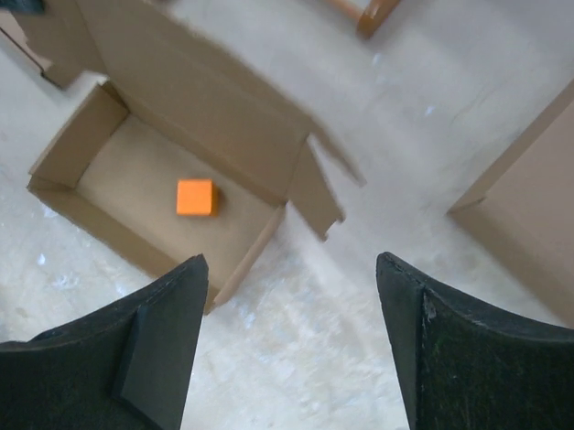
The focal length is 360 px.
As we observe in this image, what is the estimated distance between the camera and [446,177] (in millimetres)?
319

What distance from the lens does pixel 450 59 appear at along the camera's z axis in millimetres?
332

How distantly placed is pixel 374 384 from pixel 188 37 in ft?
0.952

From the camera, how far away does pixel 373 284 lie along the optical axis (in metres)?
0.310

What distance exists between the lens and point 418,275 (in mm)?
109

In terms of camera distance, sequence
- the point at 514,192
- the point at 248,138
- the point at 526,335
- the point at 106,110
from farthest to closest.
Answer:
1. the point at 106,110
2. the point at 514,192
3. the point at 248,138
4. the point at 526,335

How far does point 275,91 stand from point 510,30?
29.1 cm

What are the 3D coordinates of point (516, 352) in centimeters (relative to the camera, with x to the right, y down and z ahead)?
(3.6, 2.2, 5.5)

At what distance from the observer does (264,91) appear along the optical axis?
18.0cm

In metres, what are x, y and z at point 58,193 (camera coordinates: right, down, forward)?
(-0.198, -0.019, 0.311)

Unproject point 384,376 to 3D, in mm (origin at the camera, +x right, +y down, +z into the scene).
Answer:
(83, 137, 301)

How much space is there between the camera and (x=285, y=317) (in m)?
0.309

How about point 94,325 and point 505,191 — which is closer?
point 94,325

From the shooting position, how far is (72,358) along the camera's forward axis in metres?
0.060

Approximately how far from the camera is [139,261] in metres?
0.300

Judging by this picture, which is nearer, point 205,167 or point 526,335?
point 526,335

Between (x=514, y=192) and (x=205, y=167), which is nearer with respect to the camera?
(x=514, y=192)

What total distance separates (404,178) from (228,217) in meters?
0.161

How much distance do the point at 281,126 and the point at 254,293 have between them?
16.6cm

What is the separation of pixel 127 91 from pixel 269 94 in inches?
6.38

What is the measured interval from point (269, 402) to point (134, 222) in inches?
7.74

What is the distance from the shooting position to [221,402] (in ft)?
0.994

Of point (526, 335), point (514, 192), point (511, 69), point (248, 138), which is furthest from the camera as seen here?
point (511, 69)
